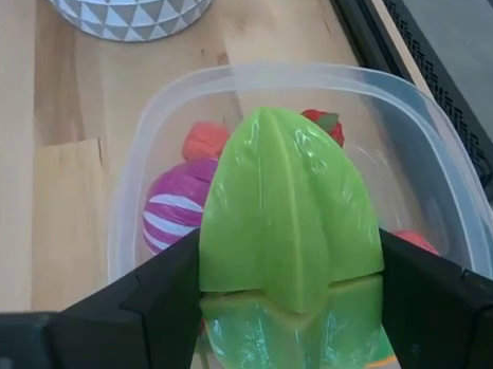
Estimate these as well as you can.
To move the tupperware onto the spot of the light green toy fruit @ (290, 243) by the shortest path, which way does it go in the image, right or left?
left

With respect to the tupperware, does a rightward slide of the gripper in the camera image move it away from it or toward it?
toward it

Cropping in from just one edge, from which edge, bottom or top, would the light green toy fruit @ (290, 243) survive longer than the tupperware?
top

